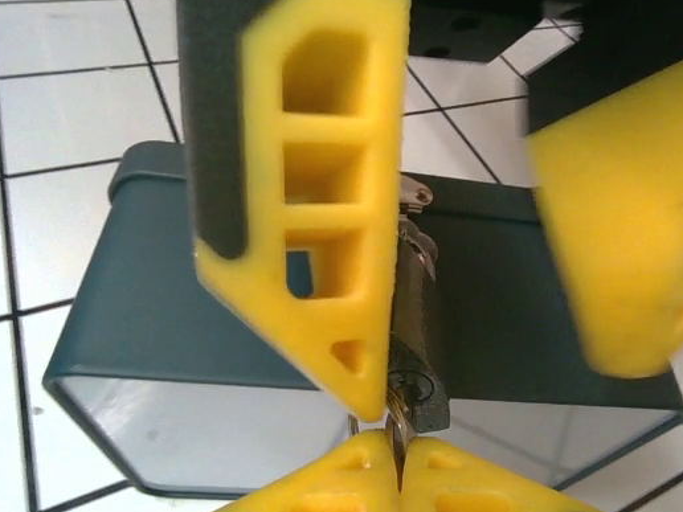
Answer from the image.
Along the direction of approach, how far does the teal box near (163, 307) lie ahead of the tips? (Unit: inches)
1.8 in
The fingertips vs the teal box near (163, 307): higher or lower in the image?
lower
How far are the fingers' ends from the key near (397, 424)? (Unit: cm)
0.8 cm
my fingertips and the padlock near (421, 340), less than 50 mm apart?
yep
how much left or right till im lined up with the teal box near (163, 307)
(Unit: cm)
5.9 cm to the left
